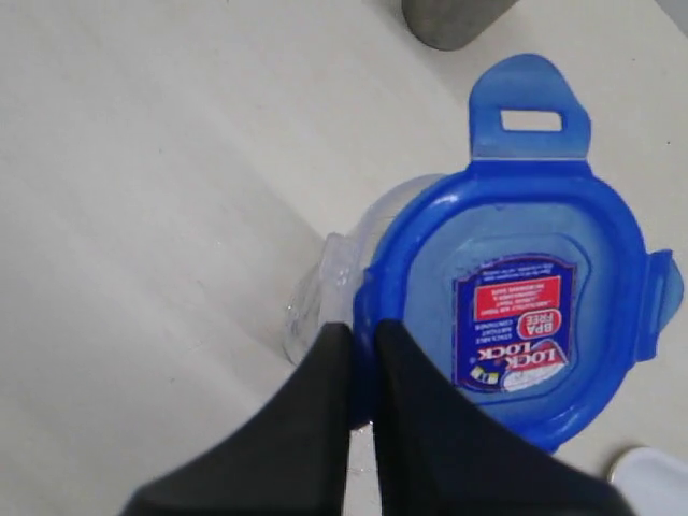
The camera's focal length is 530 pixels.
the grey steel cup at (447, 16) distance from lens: 34 centimetres.
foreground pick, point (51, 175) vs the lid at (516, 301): The lid at (516, 301).
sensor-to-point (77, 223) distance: 29 centimetres.
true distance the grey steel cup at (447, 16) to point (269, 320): 22 centimetres.
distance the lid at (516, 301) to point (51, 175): 26 centimetres.
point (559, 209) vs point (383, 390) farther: Point (559, 209).
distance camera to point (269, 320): 31 centimetres.
